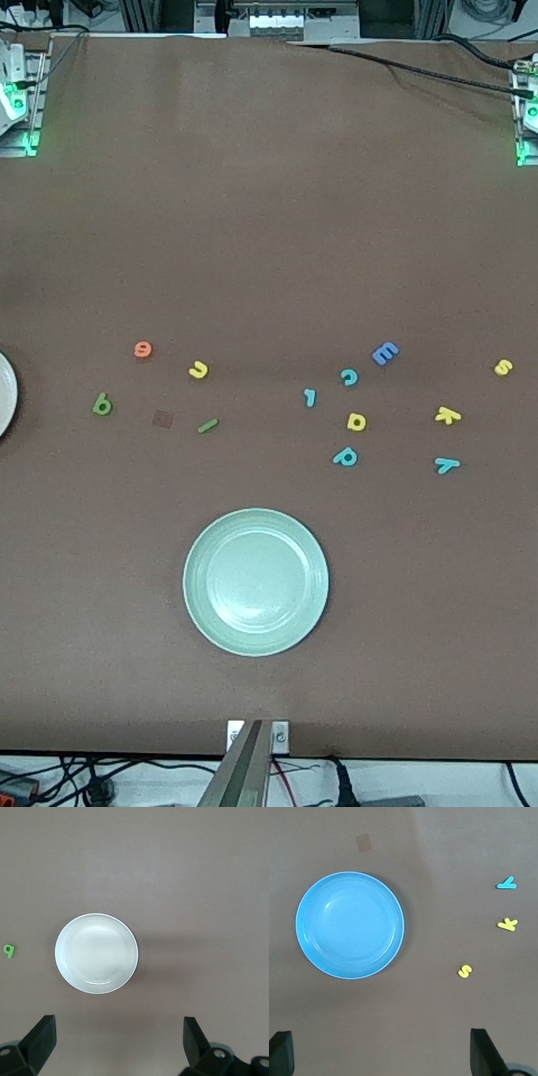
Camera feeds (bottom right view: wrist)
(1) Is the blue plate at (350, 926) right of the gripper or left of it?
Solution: left
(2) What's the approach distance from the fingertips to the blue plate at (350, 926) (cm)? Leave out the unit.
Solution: 40.1
